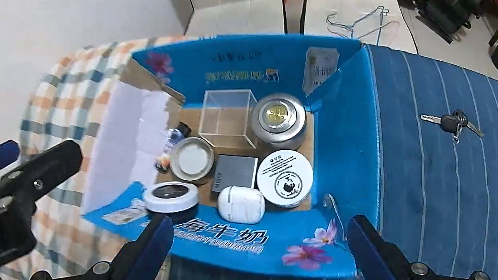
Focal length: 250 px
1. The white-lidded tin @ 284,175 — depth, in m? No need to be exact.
The camera is 0.28 metres from the white-lidded tin @ 284,175.
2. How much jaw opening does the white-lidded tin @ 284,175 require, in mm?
About 66 millimetres, judging by the image.
